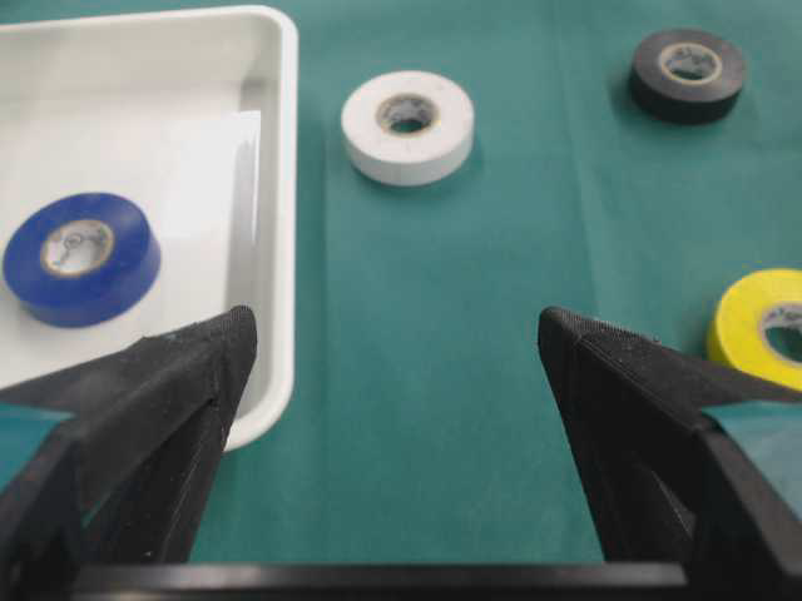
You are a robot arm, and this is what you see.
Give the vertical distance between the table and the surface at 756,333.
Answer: It's 1.8 centimetres up.
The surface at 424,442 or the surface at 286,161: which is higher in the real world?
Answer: The surface at 286,161 is higher.
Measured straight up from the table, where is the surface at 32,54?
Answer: It's 3.0 centimetres up.
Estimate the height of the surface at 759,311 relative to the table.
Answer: It's 1.8 centimetres up.
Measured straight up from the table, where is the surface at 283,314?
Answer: Its height is 4.2 centimetres.
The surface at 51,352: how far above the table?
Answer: It's 0.0 centimetres up.
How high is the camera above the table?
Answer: It's 33.6 centimetres up.
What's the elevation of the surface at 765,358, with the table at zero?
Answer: It's 1.8 centimetres up.
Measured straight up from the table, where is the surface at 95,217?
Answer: Its height is 2.4 centimetres.
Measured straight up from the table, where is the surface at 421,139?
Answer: It's 1.8 centimetres up.
